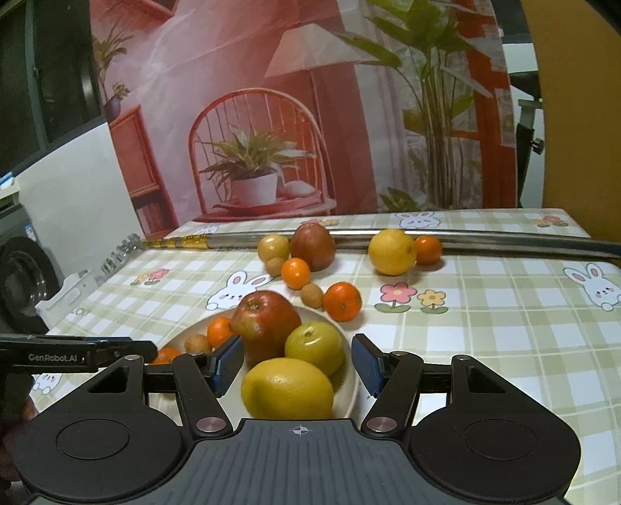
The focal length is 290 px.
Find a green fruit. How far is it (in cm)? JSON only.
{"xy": [313, 342], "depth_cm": 21.4}
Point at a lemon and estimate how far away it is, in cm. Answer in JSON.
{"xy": [391, 248], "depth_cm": 31.7}
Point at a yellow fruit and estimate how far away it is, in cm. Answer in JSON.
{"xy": [272, 246], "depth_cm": 40.8}
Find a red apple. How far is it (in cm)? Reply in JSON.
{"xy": [264, 318], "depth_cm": 23.6}
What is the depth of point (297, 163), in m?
0.733
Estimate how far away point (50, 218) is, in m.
1.129
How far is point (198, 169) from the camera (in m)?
0.811
